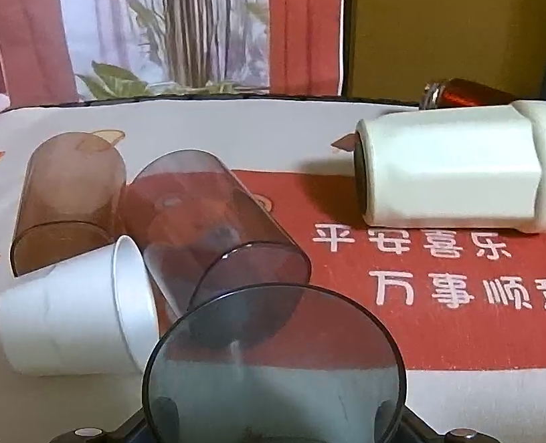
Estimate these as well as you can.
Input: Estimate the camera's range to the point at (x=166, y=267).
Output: 231 mm
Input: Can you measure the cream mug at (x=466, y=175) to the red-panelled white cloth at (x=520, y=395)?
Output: 129 mm
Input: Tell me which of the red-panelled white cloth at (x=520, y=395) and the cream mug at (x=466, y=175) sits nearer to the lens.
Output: the red-panelled white cloth
